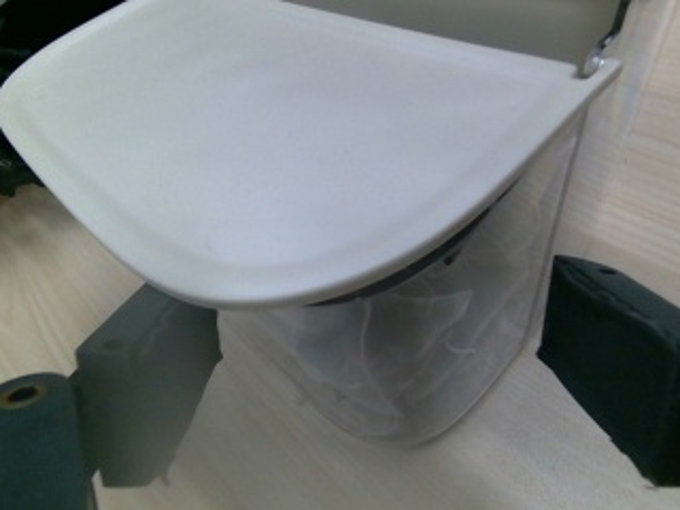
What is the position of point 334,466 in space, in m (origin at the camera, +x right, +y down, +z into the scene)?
(-0.002, 0.079, 0.173)

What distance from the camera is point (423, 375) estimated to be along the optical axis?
127 millimetres

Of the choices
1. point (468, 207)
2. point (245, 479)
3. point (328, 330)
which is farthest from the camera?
point (245, 479)

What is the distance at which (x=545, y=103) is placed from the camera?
0.096m

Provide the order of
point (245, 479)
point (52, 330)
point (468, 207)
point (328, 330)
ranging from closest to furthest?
1. point (468, 207)
2. point (328, 330)
3. point (245, 479)
4. point (52, 330)

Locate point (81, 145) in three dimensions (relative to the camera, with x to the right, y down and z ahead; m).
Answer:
(-0.069, -0.029, 0.122)

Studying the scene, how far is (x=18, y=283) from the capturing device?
0.913 ft

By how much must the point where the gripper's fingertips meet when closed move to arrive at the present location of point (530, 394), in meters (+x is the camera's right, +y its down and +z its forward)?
(0.063, 0.046, 0.061)

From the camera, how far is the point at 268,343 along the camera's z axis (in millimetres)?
212

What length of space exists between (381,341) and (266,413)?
0.102 m

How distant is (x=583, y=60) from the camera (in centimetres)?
9.6

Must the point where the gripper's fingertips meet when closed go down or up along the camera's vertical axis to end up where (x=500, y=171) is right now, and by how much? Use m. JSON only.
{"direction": "up", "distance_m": 0.022}

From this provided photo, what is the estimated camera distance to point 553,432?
0.164 meters

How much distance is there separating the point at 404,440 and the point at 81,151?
13.7cm

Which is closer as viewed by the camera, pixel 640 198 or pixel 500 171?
pixel 500 171

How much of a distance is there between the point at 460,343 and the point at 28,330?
0.787ft

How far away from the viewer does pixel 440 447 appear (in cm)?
16.9

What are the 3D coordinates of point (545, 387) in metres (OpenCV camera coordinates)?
(0.078, 0.050, 0.174)

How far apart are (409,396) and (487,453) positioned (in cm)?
5.6

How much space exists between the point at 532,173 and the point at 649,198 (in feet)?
0.517

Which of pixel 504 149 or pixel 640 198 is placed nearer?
pixel 504 149

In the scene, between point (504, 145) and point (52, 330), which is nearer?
point (504, 145)

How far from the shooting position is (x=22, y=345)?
0.246m

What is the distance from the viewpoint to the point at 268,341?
0.697 feet

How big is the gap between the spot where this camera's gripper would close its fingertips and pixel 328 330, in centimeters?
1.7

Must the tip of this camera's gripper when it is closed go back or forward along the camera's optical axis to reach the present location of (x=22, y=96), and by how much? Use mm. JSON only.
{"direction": "forward", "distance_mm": 20}

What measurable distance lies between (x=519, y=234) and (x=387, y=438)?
3.62 inches
